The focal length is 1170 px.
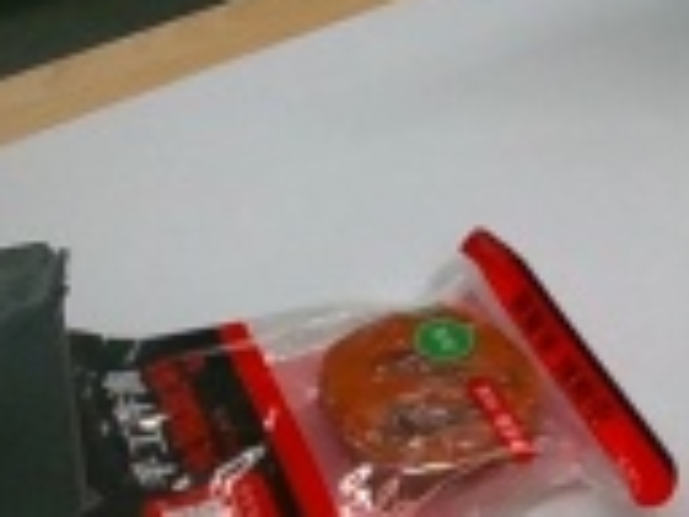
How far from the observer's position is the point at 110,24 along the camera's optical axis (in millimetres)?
1858

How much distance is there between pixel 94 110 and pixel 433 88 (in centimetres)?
13.4

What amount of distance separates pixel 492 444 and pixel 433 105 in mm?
194

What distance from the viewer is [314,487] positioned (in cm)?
30.0

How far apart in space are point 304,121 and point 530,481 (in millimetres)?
201

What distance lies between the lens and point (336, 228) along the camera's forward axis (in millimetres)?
405

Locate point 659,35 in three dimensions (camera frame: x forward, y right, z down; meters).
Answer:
(0.498, 0.136, -0.095)

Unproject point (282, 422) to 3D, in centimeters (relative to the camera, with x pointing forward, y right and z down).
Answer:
(31.8, -1.6, 4.5)

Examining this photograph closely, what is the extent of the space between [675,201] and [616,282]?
50mm

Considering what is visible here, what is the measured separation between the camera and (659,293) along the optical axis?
1.222ft

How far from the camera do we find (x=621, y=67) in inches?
18.82

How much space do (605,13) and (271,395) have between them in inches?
10.68

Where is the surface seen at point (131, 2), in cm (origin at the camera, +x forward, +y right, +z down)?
(190.7, -32.2, -39.4)

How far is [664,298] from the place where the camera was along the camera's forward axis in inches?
14.60

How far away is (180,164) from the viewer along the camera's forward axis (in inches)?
17.23

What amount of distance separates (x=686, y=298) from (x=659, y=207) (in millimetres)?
48

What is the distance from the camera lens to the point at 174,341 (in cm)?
35.4

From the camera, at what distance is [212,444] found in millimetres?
318
